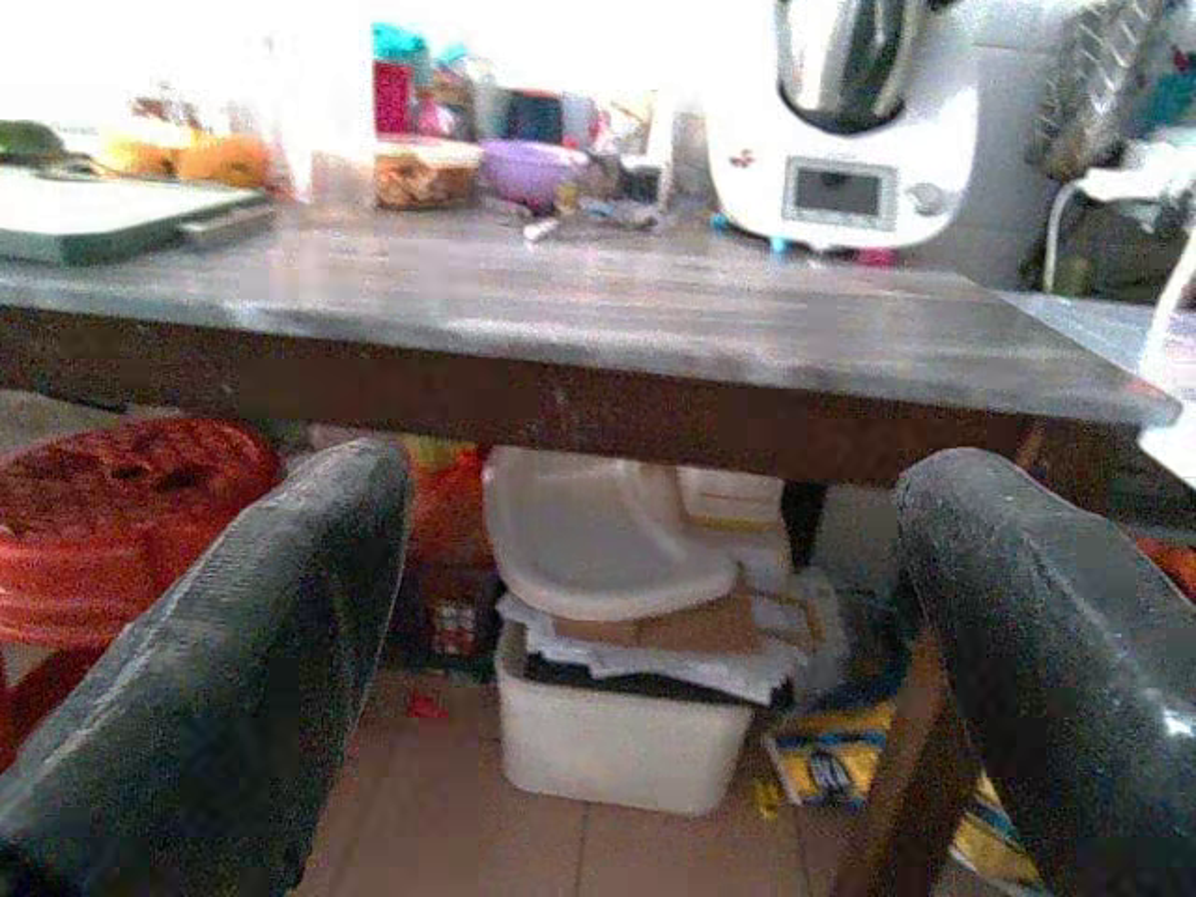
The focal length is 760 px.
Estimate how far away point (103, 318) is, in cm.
49.1
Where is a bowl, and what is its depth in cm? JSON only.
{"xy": [526, 169], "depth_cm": 89.2}
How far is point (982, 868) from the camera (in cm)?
80.2
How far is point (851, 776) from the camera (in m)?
0.894
